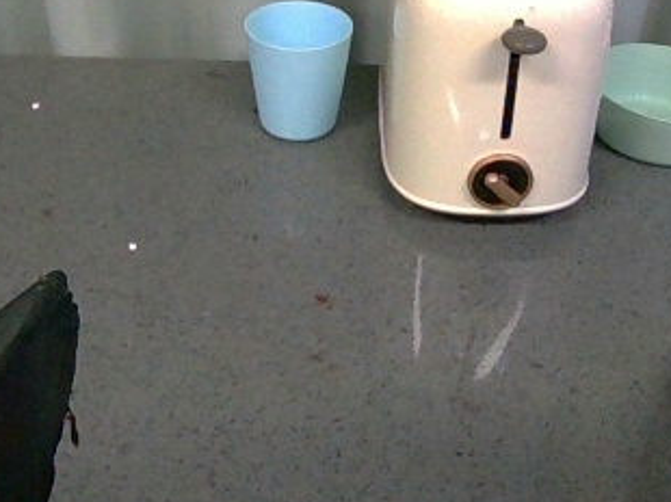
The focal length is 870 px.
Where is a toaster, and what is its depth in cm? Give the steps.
Position in the image: (498, 40)
Endpoints: (389, 42), (604, 57)
Apparent span = sqrt((604 - 389)^2 + (57 - 42)^2) = 216 px
True span ≈ 12.7 cm
Depth = focal length * true span / apparent span = 870 * 12.7 / 216 = 51.2 cm
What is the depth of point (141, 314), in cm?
48.2
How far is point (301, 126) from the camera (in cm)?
63.0
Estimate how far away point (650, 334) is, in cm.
48.2
